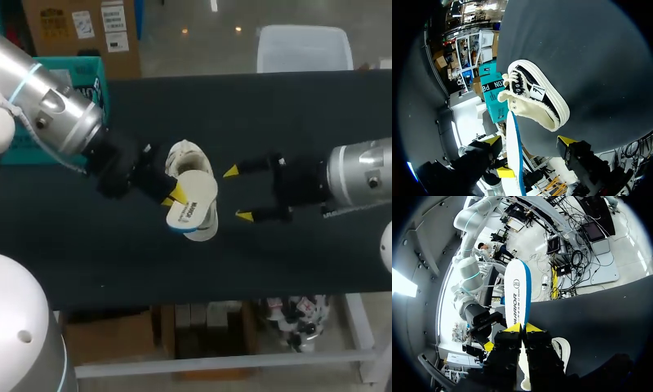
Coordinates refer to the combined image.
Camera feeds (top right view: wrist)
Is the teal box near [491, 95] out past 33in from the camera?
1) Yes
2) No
2
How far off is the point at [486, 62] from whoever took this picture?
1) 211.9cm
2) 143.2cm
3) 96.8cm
2
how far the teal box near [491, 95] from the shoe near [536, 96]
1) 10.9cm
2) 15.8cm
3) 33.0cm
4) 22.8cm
3
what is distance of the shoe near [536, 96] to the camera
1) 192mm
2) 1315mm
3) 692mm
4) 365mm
1
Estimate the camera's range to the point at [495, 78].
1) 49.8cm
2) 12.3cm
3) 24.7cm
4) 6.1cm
1
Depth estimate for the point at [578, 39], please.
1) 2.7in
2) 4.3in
2
